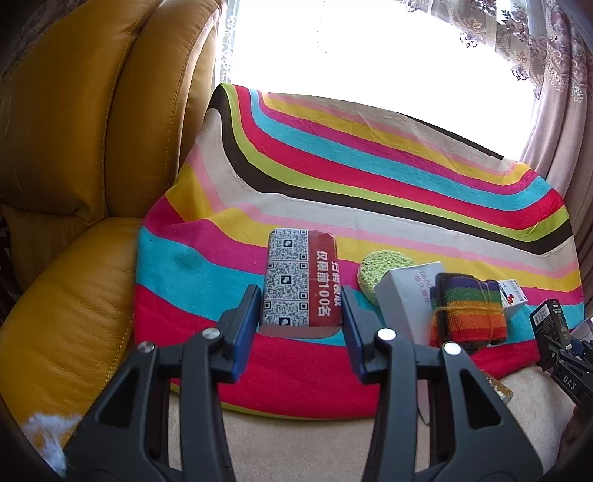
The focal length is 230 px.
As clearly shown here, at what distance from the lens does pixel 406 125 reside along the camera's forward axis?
20.15 inches

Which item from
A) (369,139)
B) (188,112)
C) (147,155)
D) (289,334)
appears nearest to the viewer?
(289,334)

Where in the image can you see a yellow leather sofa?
(74, 185)

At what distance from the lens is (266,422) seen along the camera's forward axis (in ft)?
0.371

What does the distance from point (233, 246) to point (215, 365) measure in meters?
0.189

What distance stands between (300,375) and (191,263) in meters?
0.144

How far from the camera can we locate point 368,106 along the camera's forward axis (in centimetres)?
51.2

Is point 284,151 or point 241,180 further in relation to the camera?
point 284,151

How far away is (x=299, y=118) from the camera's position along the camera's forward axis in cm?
48.1

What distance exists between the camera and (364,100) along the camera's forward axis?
52.6cm

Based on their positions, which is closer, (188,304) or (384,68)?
(188,304)

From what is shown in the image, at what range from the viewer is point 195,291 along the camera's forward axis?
0.189 metres

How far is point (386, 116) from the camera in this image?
0.511 m

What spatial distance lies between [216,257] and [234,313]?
0.495 ft

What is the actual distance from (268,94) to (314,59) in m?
0.158

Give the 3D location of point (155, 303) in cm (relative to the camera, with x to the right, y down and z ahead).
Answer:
(-12.5, 6.1, 16.5)

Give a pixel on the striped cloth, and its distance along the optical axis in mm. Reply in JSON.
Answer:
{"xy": [371, 174], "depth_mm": 452}

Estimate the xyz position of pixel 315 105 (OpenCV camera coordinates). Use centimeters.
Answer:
(4.2, -31.5, 50.1)

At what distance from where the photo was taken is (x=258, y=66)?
0.494m
